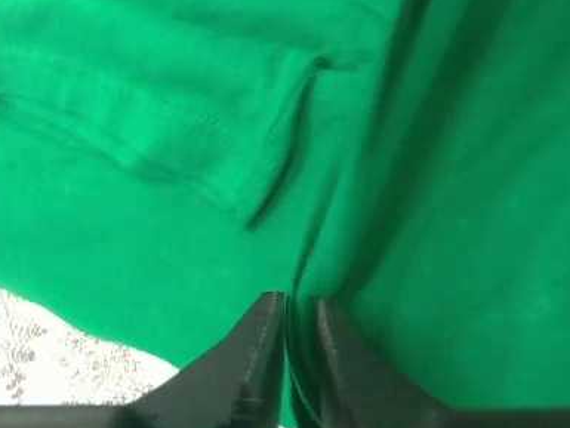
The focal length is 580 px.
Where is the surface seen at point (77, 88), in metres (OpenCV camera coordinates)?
(-0.079, -0.048, 0.226)

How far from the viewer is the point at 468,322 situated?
161 millimetres

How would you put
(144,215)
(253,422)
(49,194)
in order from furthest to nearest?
(49,194)
(144,215)
(253,422)

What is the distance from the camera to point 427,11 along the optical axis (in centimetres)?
16.8

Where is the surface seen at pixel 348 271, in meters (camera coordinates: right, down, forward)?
(0.019, 0.017, 0.169)

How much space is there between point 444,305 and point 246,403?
0.324ft

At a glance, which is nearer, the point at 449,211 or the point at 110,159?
the point at 449,211

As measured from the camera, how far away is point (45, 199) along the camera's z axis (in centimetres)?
23.9

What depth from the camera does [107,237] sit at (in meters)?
0.22

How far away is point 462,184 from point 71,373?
0.550 ft

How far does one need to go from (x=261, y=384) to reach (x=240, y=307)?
0.322 feet

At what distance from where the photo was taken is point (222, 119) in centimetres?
19.2

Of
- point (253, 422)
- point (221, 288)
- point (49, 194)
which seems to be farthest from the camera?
point (49, 194)

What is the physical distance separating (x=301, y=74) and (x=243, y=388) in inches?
4.67

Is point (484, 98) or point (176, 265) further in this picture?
point (176, 265)

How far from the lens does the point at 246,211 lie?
190 millimetres

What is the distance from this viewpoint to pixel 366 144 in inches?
6.69

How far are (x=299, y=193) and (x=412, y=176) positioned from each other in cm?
3.6

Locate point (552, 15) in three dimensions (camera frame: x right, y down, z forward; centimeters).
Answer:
(7.6, -5.6, 16.4)

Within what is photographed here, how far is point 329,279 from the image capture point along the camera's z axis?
6.62 inches

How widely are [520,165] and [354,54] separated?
6.1 centimetres

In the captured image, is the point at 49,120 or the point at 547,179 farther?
the point at 49,120

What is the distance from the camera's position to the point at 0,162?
252mm
